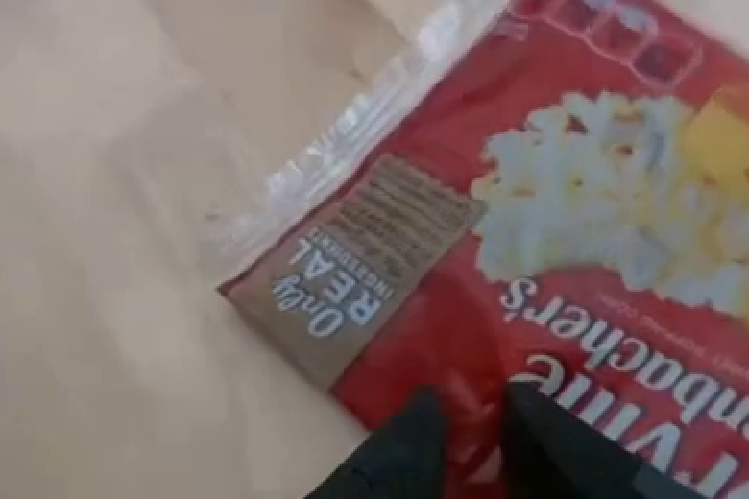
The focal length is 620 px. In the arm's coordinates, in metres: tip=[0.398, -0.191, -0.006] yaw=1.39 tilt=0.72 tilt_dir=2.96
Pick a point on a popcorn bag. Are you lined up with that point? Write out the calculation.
Popcorn bag: pixel (713, 340)
Spot straight below the gripper: (467, 408)
Error right in the image ≈ 0.044 m
Error up in the image ≈ 0.011 m
Image right, in the arm's axes = (cos(yaw), sin(yaw)) = (cos(1.39), sin(1.39)) = (0.180, 0.984)
Image up, in the arm's axes = (-sin(yaw), cos(yaw)) = (-0.984, 0.180)
Move = error right × image right + error up × image up = 0.044 × (0.180, 0.984) + 0.011 × (-0.984, 0.180) = (-0.003, 0.045) m
Goal = tip + move = (0.398, -0.191) + (-0.003, 0.045) = (0.395, -0.146) m
Distance to move = √((-0.003)² + 0.045²) = 0.045 m
Lined up (within 0.02 m)? 0.045 ≥ 0.02, so no
